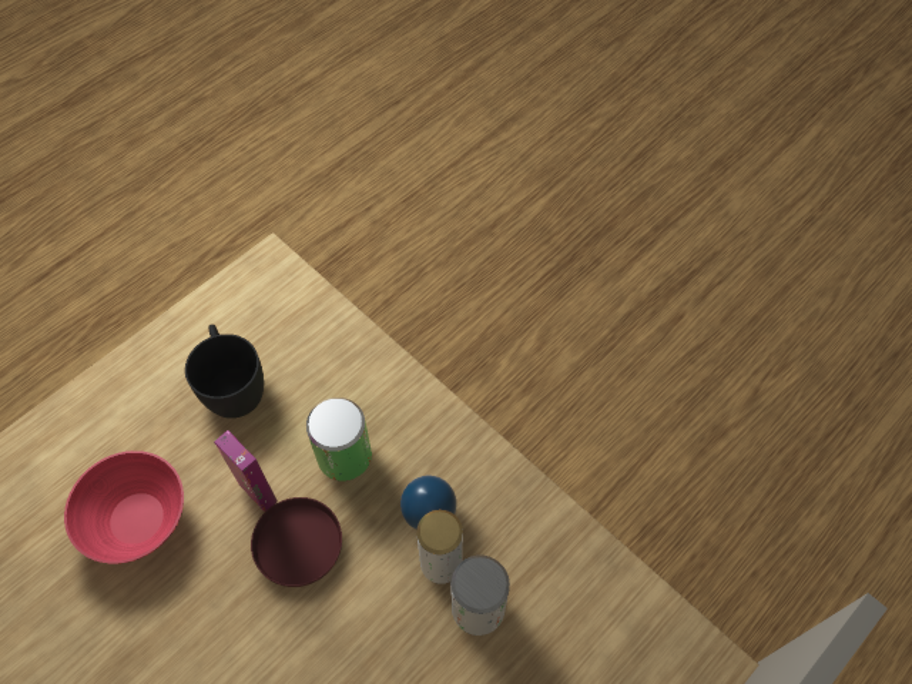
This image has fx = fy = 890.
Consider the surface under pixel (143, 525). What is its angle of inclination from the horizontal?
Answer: about 0°
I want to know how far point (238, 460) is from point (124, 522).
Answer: about 22.7 cm
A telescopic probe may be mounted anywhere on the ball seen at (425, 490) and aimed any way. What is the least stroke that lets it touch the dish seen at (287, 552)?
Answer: about 8.0 cm
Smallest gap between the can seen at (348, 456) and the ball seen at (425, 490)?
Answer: about 6.8 cm
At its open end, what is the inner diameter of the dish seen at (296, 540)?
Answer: about 11.2 cm
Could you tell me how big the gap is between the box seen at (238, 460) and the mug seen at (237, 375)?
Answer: about 7.9 cm
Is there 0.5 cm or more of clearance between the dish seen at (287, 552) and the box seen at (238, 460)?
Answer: yes
